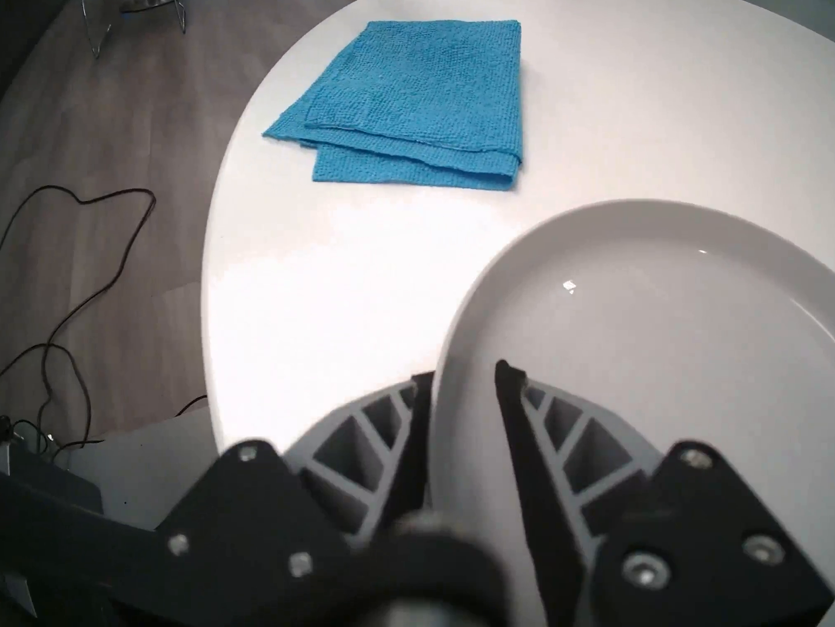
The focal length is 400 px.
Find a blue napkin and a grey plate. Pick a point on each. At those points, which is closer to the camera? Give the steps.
Blue napkin: pixel (415, 103), depth ≈ 22.0 cm
Grey plate: pixel (673, 315), depth ≈ 14.9 cm
Depths: 14.9 < 22.0
Closer: grey plate
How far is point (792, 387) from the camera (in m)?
0.136
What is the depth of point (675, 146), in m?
0.235
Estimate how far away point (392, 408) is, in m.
0.093
